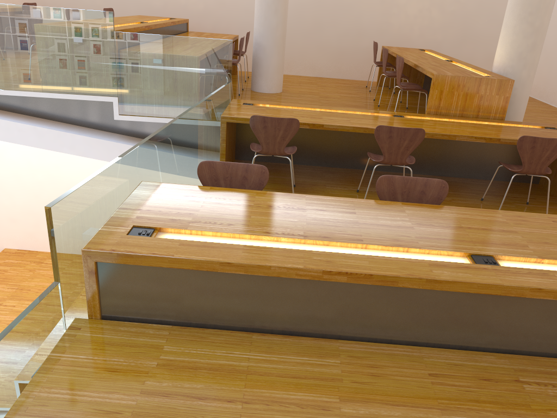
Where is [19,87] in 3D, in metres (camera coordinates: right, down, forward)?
(-2.47, -1.15, 4.60)

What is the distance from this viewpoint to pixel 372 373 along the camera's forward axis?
1.76m

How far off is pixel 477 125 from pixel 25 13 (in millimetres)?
4209

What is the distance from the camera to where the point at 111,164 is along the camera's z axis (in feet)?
7.28

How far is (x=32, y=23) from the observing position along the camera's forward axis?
4377 mm

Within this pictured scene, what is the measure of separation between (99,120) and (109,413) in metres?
4.03

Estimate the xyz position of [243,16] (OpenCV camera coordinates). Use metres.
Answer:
(-0.56, -3.13, 7.83)

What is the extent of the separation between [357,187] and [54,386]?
10.7 ft

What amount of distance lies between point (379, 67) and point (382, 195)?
548cm

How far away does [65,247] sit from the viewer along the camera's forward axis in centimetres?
188

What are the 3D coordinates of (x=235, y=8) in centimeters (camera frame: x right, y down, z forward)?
(-70, -323, 779)

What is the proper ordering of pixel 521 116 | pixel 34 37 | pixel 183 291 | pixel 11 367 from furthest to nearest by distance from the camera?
pixel 521 116 → pixel 34 37 → pixel 183 291 → pixel 11 367

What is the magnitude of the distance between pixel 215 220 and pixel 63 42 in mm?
3280

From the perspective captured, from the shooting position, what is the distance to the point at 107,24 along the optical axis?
4.41 metres

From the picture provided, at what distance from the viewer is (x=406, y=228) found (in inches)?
86.7

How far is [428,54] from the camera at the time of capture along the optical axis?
21.5 ft

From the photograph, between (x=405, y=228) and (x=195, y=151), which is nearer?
(x=405, y=228)

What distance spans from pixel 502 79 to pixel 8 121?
187 inches

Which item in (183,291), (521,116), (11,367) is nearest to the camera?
(11,367)

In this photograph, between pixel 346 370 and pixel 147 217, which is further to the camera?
pixel 147 217

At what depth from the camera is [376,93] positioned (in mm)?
6413

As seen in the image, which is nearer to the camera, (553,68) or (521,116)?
(521,116)

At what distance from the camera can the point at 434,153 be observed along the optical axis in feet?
15.7
